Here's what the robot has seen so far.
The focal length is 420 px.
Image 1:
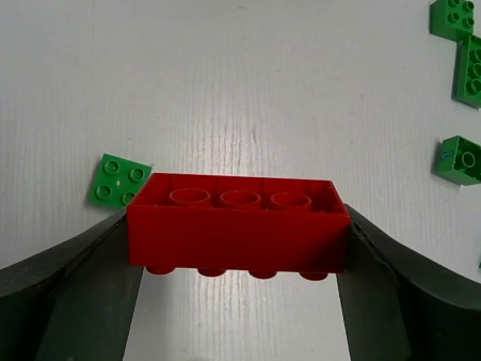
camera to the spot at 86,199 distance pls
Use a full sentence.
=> Looking through the camera, the spot at 86,199 is about 27.8 cm away.
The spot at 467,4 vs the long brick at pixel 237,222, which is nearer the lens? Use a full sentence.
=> Of the long brick at pixel 237,222 and the spot at 467,4, the one nearer the lens is the long brick at pixel 237,222.
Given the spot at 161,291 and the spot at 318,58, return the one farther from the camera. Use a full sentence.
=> Between the spot at 161,291 and the spot at 318,58, the object deeper in the scene is the spot at 318,58.
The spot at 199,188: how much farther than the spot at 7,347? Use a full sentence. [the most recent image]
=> Relative to the camera, the spot at 199,188 is deeper than the spot at 7,347 by 7.1 cm.
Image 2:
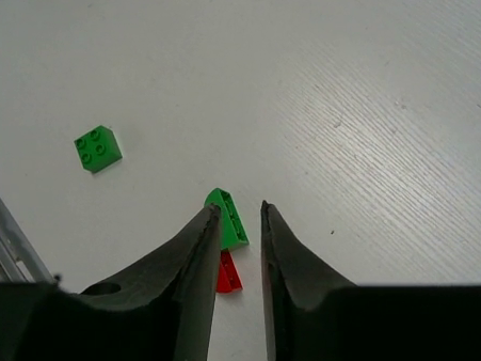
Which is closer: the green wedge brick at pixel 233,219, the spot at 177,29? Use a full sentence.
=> Of the spot at 177,29 and the green wedge brick at pixel 233,219, the one nearer the lens is the green wedge brick at pixel 233,219.
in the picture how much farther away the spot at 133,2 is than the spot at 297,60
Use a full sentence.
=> The depth gap between the spot at 297,60 and the farther spot at 133,2 is 6.2 cm.
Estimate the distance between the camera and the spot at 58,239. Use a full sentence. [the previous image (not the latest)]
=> Seen from the camera, the spot at 58,239 lies at a depth of 27.1 cm.
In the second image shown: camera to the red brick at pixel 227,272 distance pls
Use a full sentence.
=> Measured from the camera, the red brick at pixel 227,272 is 33.8 cm away.
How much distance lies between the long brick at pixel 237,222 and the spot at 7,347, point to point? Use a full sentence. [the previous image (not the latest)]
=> The 3D distance between the long brick at pixel 237,222 and the spot at 7,347 comes to 6.4 cm.
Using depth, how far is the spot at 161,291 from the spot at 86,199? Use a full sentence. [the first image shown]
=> The spot at 161,291 and the spot at 86,199 sit about 7.8 cm from each other.
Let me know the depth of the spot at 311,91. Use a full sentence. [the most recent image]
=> The spot at 311,91 has a depth from the camera of 36.5 cm.
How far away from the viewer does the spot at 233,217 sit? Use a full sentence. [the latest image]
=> The depth of the spot at 233,217 is 34.7 cm.
